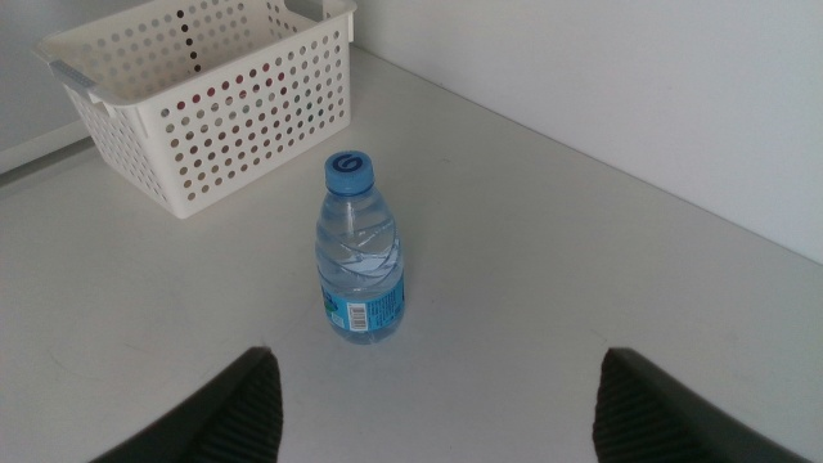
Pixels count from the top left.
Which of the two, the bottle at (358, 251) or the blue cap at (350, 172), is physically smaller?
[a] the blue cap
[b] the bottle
a
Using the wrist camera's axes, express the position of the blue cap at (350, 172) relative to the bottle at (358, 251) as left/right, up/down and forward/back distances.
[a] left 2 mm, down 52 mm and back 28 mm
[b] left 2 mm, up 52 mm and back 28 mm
b
